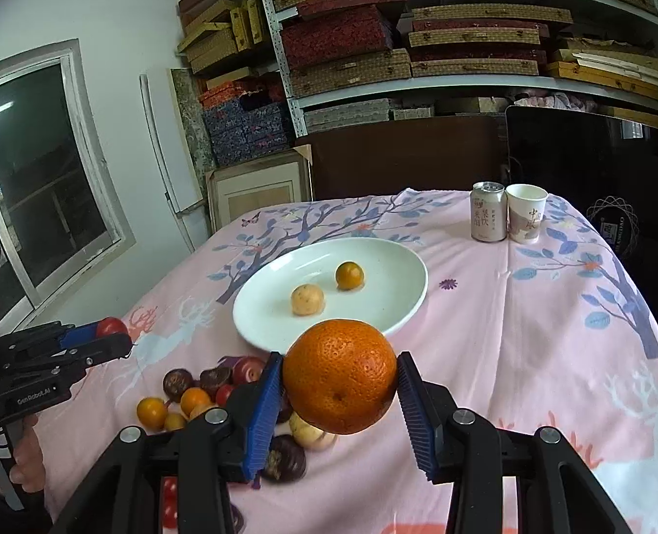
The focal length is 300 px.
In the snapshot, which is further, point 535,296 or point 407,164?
point 407,164

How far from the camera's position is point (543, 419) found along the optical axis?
183 millimetres

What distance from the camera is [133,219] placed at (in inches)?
49.12

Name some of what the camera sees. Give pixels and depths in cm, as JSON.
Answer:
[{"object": "small orange fruit", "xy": [349, 274], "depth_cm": 39.8}, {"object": "pale yellow fruit", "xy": [307, 299], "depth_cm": 37.2}, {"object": "tomato", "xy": [111, 326], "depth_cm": 18.6}, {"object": "paper cup", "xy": [525, 212], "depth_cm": 38.6}]

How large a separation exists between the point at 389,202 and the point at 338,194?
719 millimetres

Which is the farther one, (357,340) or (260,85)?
(260,85)

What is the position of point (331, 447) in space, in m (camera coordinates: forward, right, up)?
(0.227, 0.001, -0.156)

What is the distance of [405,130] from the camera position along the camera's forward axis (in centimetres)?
112.8

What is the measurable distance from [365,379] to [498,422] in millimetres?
187

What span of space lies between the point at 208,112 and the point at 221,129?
14.7 cm

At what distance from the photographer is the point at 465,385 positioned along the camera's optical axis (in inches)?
9.60

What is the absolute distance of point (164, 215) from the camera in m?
1.405

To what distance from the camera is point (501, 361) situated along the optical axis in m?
0.252

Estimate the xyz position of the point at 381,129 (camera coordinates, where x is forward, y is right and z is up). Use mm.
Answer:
(1168, 218, 584)

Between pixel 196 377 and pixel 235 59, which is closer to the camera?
pixel 196 377

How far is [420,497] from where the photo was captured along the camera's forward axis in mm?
164

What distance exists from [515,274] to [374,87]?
3.483ft

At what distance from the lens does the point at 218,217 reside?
158.9 cm
